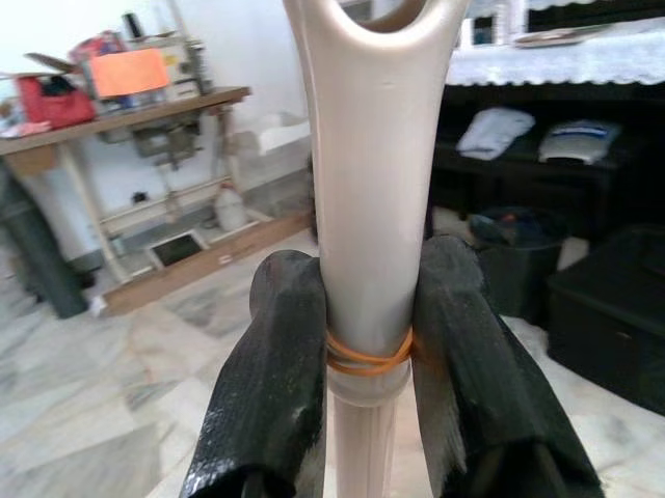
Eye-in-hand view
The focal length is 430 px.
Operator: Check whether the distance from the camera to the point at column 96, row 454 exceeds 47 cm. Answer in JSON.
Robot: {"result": true}
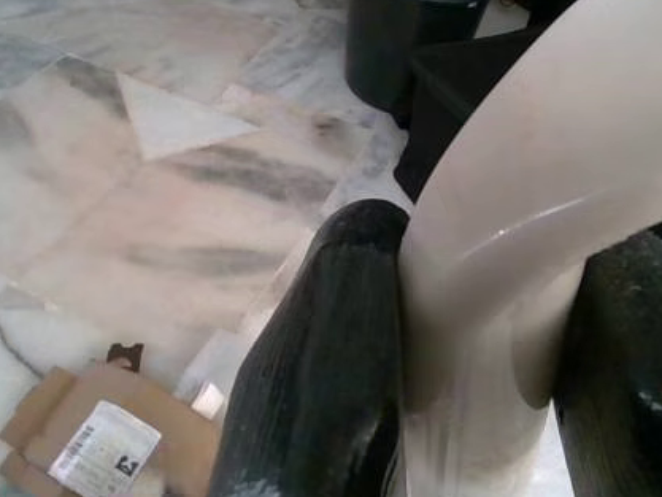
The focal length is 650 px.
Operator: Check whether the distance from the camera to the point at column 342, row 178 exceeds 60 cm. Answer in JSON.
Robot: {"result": true}
